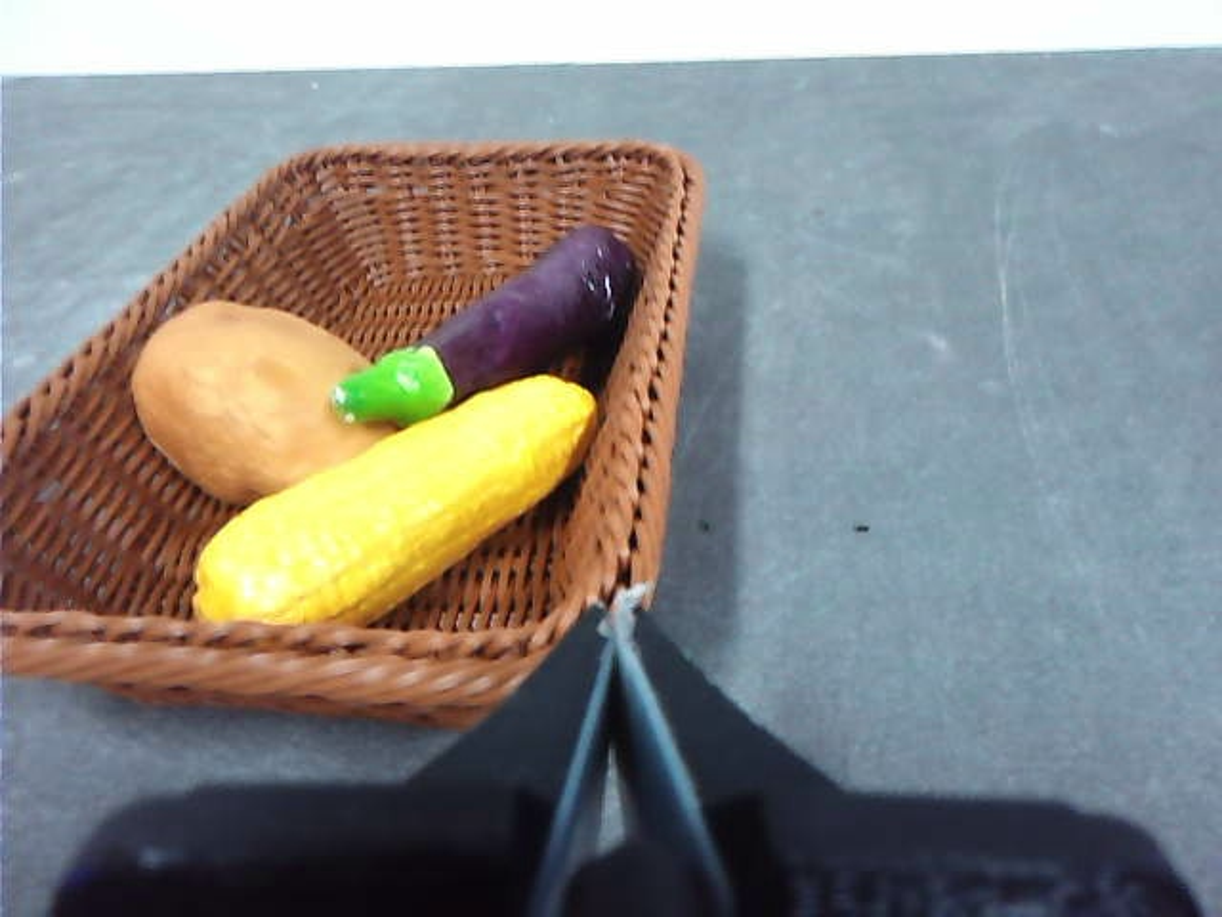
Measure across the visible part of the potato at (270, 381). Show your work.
True span ≈ 6.6 cm
Opposite edges: (150, 437), (349, 345)
Span in the image = sqrt((349 - 150)^2 + (437 - 345)^2) = 219 px
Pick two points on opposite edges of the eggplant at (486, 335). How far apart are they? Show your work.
True span ≈ 2.8 cm
Opposite edges: (468, 307), (515, 379)
Span in the image = sqrt((515 - 468)^2 + (379 - 307)^2) = 86 px
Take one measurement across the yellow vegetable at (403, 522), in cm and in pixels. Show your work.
True span ≈ 4.0 cm
Opposite edges: (367, 449), (430, 578)
Span in the image = sqrt((430 - 367)^2 + (578 - 449)^2) = 144 px
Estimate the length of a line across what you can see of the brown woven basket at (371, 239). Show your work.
True span ≈ 19.0 cm
Opposite edges: (33, 392), (671, 443)
Span in the image = sqrt((671 - 33)^2 + (443 - 392)^2) = 640 px
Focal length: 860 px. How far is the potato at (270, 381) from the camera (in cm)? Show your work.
Distance = focal length * true span / span in the image = 860 * 6.6 / 219 = 25.9 cm
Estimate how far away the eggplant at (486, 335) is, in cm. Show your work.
Distance = focal length * true span / span in the image = 860 * 2.8 / 86 = 28.0 cm
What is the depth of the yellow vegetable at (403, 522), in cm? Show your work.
Distance = focal length * true span / span in the image = 860 * 4.0 / 144 = 23.9 cm
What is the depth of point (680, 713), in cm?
9.4
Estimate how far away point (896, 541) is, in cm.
28.2
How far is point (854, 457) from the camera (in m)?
0.314
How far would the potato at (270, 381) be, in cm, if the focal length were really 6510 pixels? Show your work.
Distance = focal length * true span / span in the image = 6510 * 6.6 / 219 = 196.2 cm
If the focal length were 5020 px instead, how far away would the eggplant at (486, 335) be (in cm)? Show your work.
Distance = focal length * true span / span in the image = 5020 * 2.8 / 86 = 163.4 cm
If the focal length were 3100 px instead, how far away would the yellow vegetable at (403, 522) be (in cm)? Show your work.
Distance = focal length * true span / span in the image = 3100 * 4.0 / 144 = 86.1 cm
